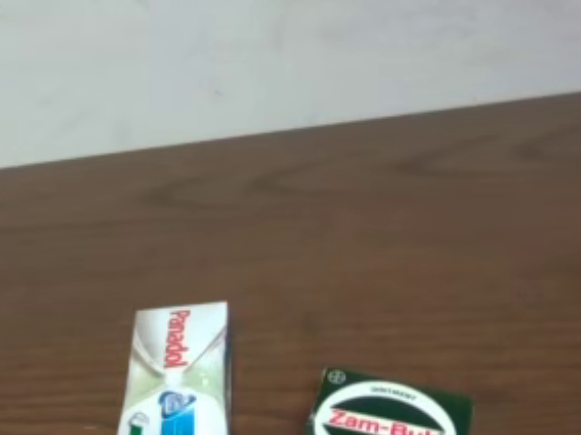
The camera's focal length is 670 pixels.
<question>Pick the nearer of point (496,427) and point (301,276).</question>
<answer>point (496,427)</answer>
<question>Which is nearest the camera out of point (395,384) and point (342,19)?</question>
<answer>point (395,384)</answer>
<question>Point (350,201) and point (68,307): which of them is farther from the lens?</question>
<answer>point (350,201)</answer>
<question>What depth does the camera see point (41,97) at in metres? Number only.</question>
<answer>0.565</answer>
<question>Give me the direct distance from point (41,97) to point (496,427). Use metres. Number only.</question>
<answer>0.446</answer>
